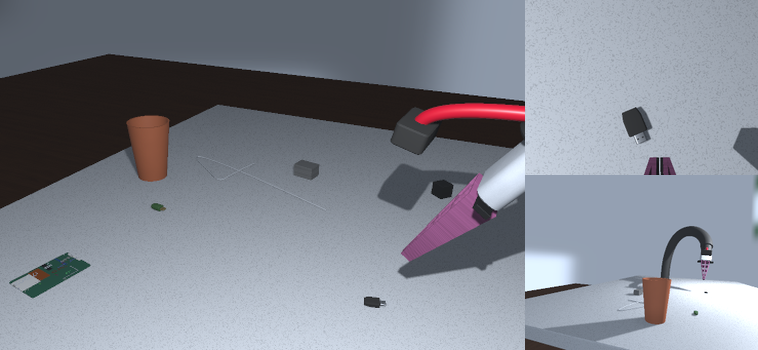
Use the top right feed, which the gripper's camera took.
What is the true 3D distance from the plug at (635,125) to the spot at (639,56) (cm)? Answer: 5.5cm
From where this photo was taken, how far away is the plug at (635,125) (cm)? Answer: 20.3cm
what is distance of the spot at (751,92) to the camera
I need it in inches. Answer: 8.4in
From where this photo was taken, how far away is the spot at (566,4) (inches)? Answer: 9.0in
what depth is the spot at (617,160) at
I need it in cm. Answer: 20.4cm
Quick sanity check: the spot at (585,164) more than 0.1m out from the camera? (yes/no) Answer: yes
